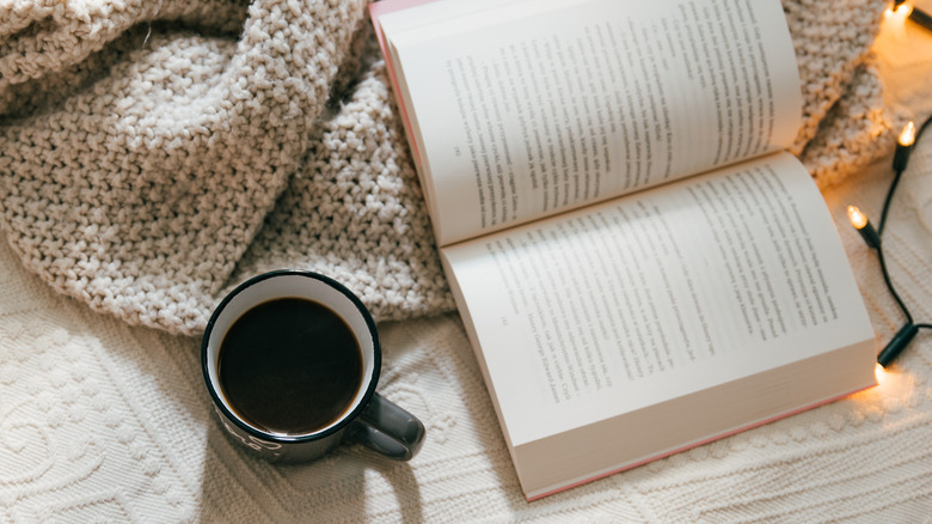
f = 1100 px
Seen from the camera, the mug handle located at (388, 430) lies at a depth of 537 mm.
Seen from the camera, the book page located at (656, 297) lies at a depth of 591 mm.
Seen from the camera, the coffee mug located at (301, 371) lies at a depth of 547 mm.
